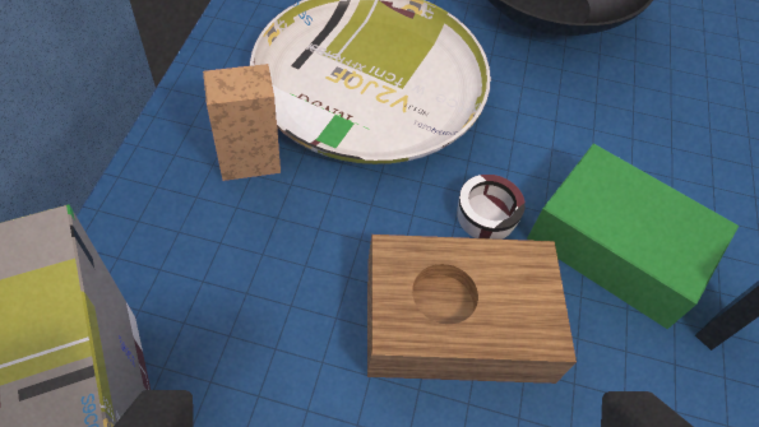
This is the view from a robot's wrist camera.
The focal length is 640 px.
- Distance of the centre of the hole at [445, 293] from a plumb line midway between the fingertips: 10.3 cm
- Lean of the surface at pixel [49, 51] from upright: 0 degrees
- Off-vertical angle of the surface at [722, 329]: 0 degrees
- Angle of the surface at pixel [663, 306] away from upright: 0 degrees
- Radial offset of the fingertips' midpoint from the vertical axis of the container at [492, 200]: 17.0 cm
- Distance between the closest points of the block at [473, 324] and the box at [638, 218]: 1.2 cm
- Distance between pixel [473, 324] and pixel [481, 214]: 7.8 cm
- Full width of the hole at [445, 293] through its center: 2.9 cm
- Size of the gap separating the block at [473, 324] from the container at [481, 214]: 1.4 cm
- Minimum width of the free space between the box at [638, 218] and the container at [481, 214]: 0.7 cm
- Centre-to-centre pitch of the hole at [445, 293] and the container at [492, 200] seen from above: 6.7 cm
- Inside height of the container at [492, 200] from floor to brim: 1.1 cm
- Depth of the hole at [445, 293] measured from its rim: 1.1 cm
